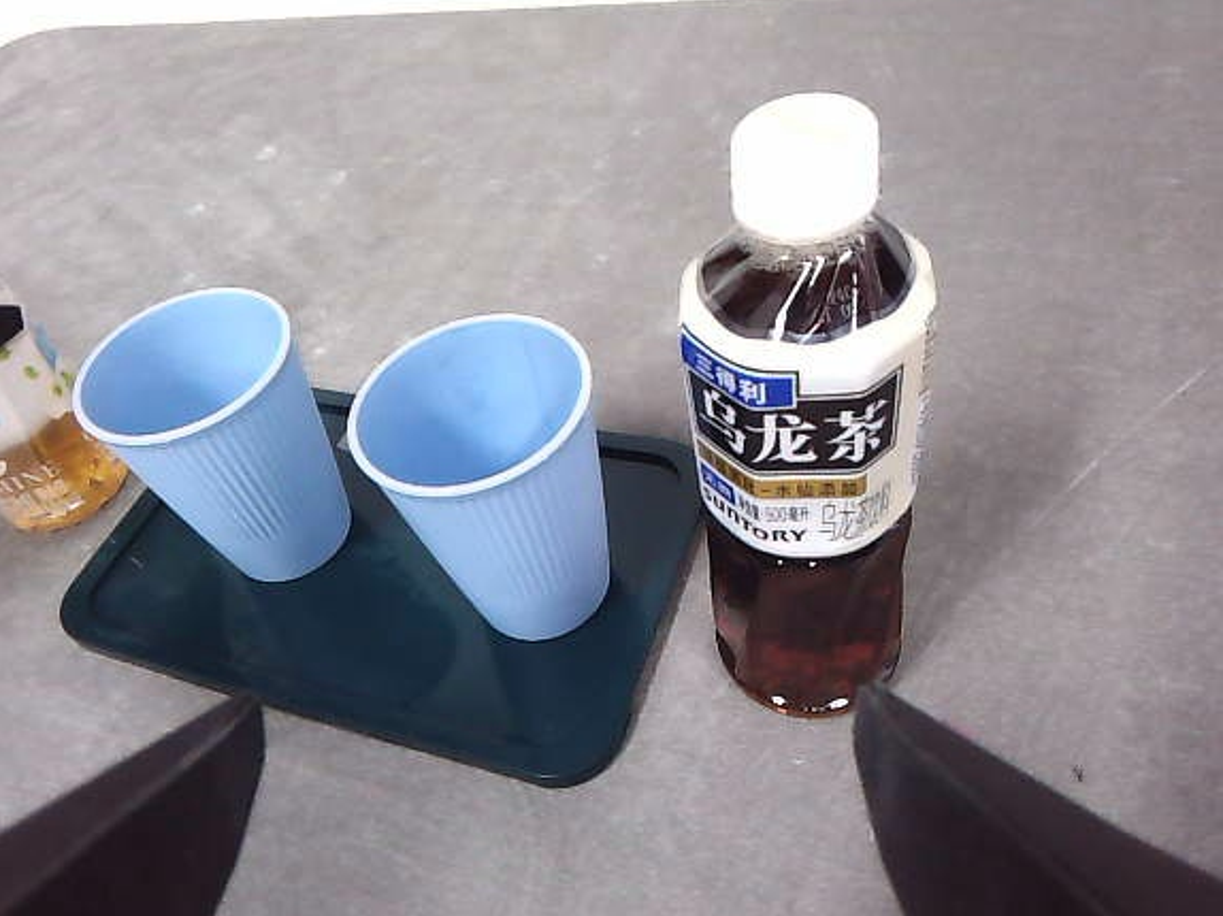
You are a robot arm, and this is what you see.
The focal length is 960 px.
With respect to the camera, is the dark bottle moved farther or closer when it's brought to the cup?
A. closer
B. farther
B
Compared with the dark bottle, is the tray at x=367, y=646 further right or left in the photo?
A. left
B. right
A
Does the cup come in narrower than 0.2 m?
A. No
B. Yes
B
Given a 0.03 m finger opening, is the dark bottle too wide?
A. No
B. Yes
B
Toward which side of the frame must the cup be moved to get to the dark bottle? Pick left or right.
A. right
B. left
A
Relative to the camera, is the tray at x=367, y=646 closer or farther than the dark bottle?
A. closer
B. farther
B
